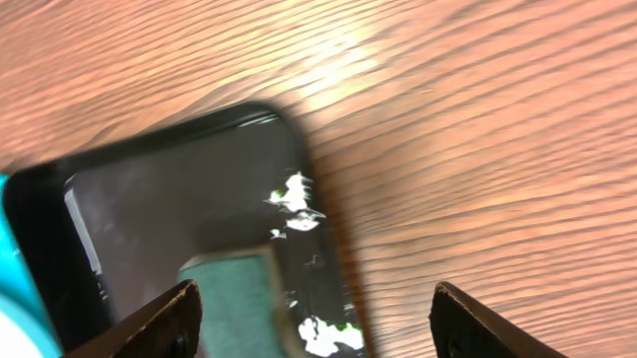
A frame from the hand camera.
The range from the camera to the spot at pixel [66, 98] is 0.217 m.
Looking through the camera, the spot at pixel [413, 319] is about 0.225 m away.
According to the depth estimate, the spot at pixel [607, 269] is 0.207 m from the camera.
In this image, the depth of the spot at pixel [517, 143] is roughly 0.198 m.
